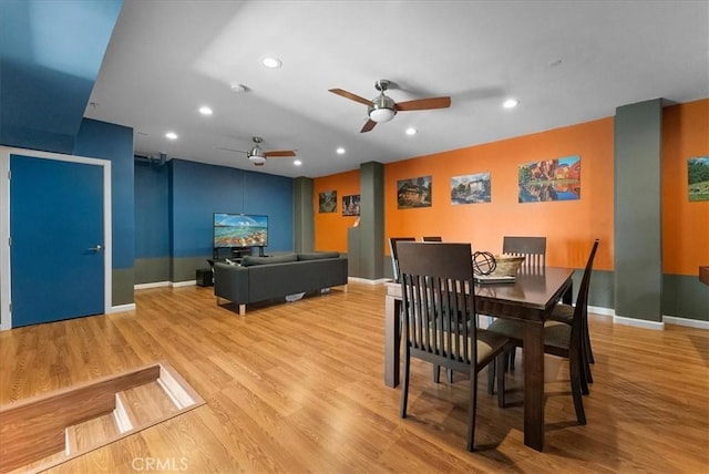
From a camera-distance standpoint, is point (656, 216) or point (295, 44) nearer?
point (295, 44)

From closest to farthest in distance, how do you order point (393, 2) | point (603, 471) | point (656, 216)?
point (603, 471) < point (393, 2) < point (656, 216)

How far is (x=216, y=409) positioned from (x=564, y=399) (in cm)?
238

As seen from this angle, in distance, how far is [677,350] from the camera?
8.93ft

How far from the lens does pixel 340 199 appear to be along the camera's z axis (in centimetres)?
747

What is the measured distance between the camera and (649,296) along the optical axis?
133 inches

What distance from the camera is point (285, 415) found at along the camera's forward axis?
1785 millimetres

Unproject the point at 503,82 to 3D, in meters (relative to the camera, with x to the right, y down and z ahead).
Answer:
(1.57, -1.63, 2.97)

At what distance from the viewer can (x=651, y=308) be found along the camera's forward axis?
336cm

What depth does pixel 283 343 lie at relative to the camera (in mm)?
2943

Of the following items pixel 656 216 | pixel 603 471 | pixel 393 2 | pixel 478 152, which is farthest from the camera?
pixel 478 152

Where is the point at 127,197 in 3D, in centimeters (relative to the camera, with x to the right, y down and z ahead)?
(-339, -59, 421)

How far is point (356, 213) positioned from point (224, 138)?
11.2 ft

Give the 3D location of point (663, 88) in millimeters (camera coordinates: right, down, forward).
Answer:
(3347, -1617, 3055)

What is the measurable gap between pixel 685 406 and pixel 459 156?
4.34 meters

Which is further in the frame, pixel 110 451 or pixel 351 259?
pixel 351 259

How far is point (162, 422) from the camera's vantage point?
1.72 m

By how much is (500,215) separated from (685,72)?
2.52 meters

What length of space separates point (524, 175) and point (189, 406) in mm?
5138

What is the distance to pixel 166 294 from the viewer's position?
5.37 m

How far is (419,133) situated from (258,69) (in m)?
2.65

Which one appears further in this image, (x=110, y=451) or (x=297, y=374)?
(x=297, y=374)

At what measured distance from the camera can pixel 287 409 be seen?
1.85 m
